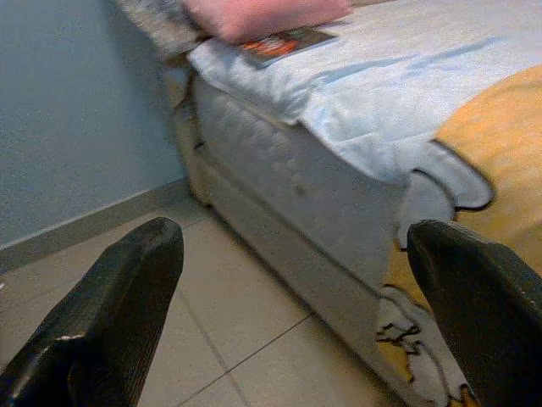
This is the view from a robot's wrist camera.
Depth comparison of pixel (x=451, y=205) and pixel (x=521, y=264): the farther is pixel (x=451, y=205).
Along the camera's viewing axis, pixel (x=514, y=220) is 341mm out.
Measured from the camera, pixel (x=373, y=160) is 469mm away.
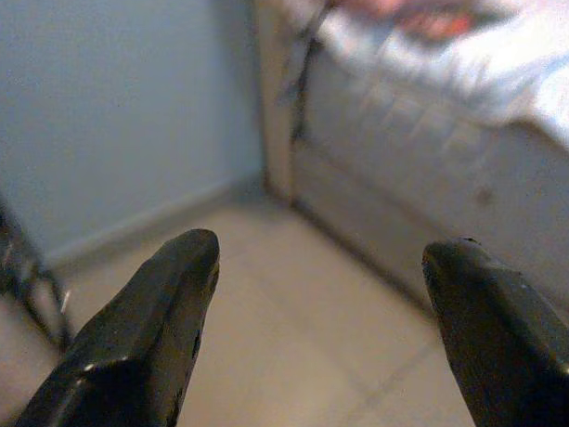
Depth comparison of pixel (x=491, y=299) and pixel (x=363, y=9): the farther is pixel (x=363, y=9).
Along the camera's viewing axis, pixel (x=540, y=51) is 583mm out.
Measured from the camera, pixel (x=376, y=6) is 698mm away.
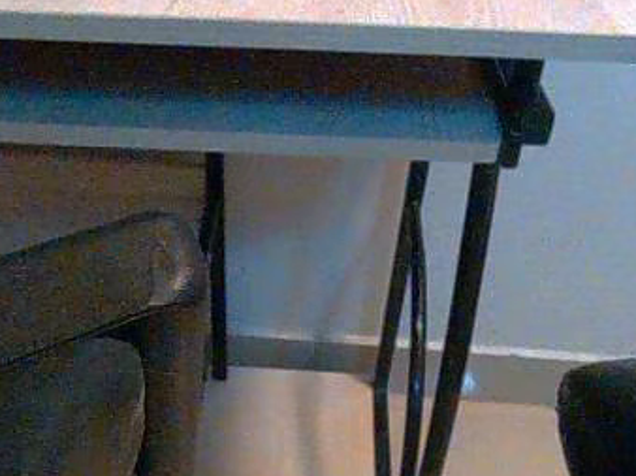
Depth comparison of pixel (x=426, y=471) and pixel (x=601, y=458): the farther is pixel (x=426, y=471).
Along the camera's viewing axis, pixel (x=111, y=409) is 87mm out.
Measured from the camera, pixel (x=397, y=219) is 913mm away.
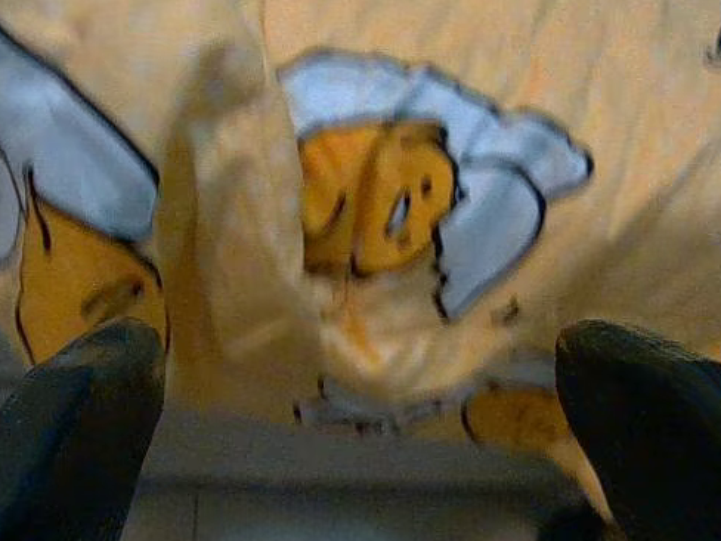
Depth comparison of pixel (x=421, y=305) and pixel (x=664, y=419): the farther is pixel (x=421, y=305).
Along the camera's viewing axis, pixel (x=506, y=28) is 439mm out.
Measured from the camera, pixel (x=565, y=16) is 466mm away.
